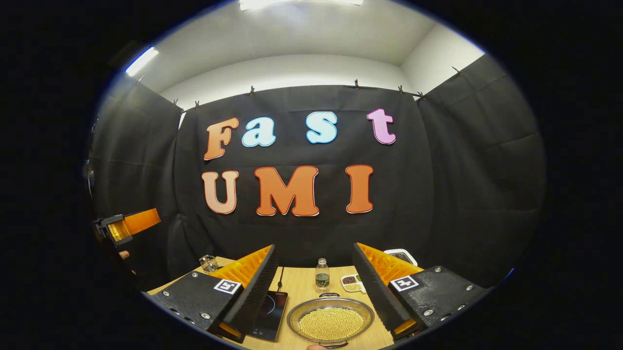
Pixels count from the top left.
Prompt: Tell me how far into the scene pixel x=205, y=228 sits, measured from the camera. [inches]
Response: 30.9

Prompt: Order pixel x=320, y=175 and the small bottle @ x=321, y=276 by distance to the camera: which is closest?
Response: small bottle @ x=321, y=276

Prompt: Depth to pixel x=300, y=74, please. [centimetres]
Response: 106.5

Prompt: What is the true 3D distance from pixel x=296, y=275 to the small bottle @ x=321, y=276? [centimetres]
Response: 24.7

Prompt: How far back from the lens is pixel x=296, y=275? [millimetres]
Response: 642

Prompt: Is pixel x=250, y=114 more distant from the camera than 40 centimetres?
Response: yes

